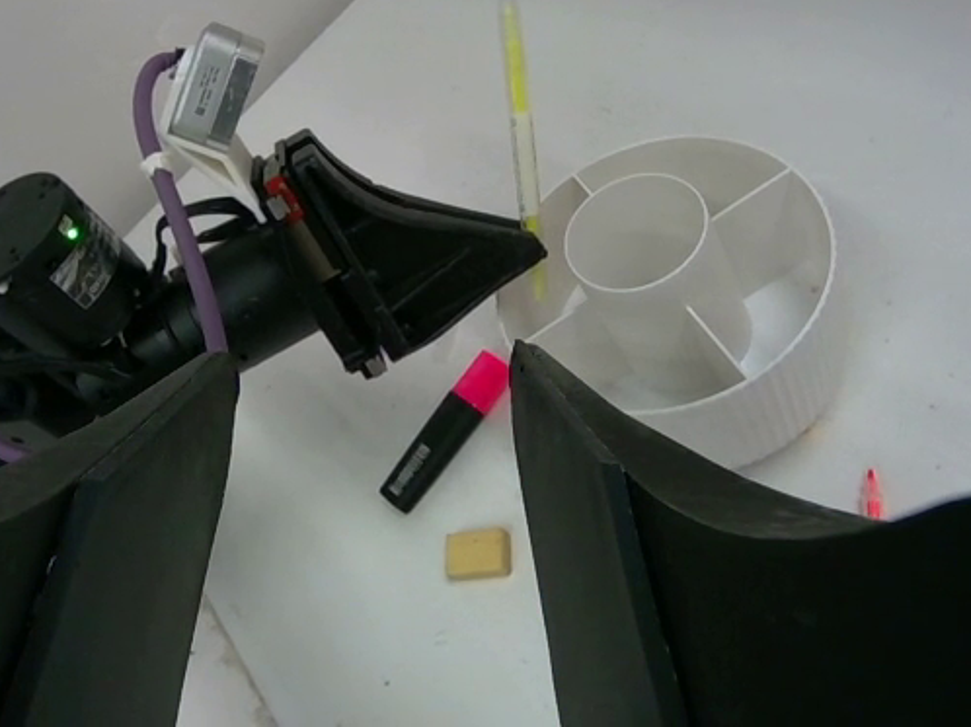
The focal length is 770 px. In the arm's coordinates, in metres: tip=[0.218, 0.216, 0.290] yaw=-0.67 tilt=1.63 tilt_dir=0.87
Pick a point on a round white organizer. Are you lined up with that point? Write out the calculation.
Round white organizer: at (693, 299)
Where the gripper would land if it went straight down: (699, 699)
Offset right in the picture ~ 0.054 m
Offset up in the picture ~ 0.118 m
Picture right, in the arm's axes = (cos(yaw), sin(yaw)) = (cos(-0.67), sin(-0.67)) = (0.784, -0.621)
Picture up, in the arm's axes = (-sin(yaw), cos(yaw)) = (0.621, 0.784)
Move = offset right * picture right + offset up * picture up = 0.054 * (0.784, -0.621) + 0.118 * (0.621, 0.784) = (0.116, 0.059) m
Target = tip + move = (0.218, 0.216) + (0.116, 0.059) = (0.334, 0.275) m
Distance to move = sqrt(0.116**2 + 0.059**2) = 0.130 m
Lined up (within 0.02 m)? 0.130 >= 0.02, so no
